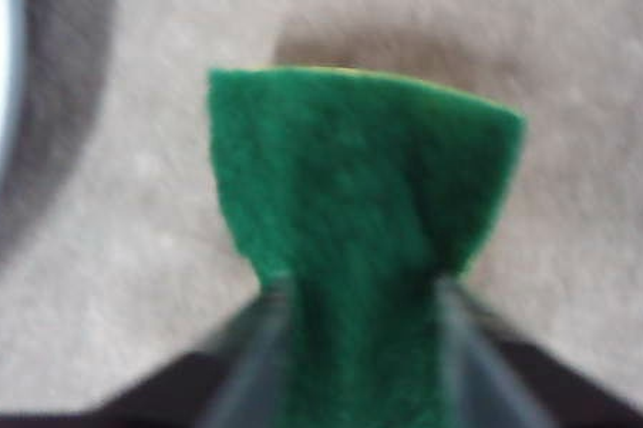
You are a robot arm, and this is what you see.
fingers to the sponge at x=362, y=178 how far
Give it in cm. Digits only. 2.5
